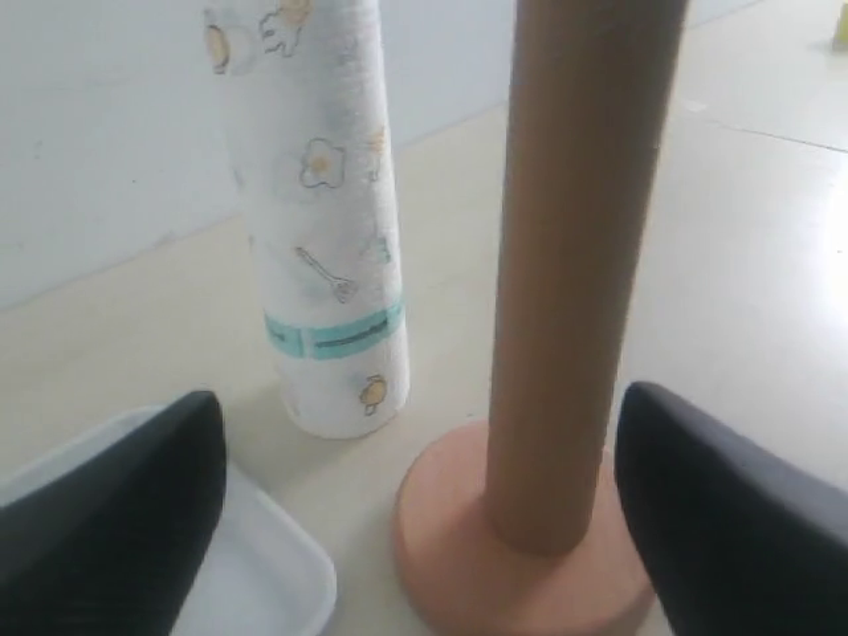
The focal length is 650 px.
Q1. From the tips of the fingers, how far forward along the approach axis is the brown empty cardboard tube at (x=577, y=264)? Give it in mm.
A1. 105 mm

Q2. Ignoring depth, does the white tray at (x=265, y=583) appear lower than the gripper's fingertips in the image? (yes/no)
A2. yes

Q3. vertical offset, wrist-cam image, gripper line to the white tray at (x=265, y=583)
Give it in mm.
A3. 168 mm down

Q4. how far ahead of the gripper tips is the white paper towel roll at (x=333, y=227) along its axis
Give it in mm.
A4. 208 mm

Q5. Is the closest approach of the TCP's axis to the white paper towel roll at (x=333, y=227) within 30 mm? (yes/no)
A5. no

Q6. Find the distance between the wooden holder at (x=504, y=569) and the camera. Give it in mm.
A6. 291 mm

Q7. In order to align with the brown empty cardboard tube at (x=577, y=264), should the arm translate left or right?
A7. right

